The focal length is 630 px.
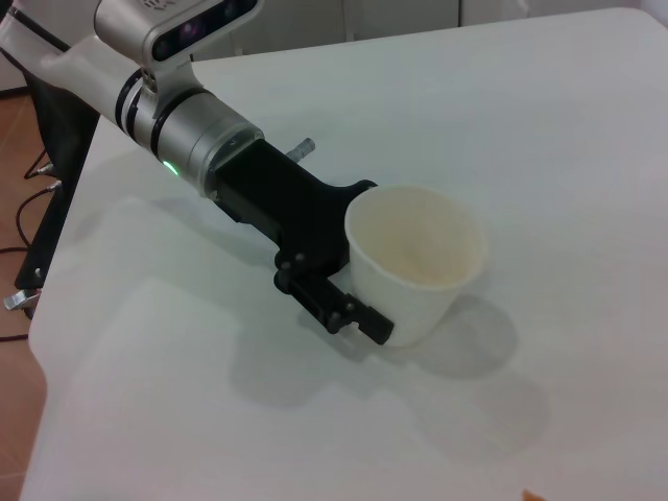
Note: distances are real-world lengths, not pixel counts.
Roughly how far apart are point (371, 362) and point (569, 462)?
12.4 cm

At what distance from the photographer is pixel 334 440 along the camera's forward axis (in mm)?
356

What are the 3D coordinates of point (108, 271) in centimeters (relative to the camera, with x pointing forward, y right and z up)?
(47.2, -17.3, -1.5)

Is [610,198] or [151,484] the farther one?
[610,198]

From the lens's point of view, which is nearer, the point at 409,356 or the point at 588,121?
the point at 409,356

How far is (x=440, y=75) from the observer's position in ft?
2.199

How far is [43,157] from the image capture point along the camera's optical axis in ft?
6.830

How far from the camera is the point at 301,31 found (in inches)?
66.40

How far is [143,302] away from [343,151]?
0.229m

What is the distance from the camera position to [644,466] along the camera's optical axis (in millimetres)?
336

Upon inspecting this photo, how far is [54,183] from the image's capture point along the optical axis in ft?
6.366

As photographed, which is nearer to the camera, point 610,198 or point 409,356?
point 409,356

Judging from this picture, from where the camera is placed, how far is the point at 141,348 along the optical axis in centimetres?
41.4

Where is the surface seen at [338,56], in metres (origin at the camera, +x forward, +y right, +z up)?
(0.721, -0.003, 0.222)

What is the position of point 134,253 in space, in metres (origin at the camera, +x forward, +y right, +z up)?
(0.487, -0.159, -0.001)

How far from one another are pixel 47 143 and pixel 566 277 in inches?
57.96

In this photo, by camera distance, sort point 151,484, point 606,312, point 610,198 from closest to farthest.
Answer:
point 151,484 → point 606,312 → point 610,198

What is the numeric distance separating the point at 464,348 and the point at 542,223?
14.0 cm

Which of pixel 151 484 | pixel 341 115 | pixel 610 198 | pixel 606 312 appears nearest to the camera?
pixel 151 484

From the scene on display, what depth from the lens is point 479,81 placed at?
655 mm

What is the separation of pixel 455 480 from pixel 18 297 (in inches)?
57.24

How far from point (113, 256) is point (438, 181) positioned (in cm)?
26.8

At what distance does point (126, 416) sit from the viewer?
37.5 cm
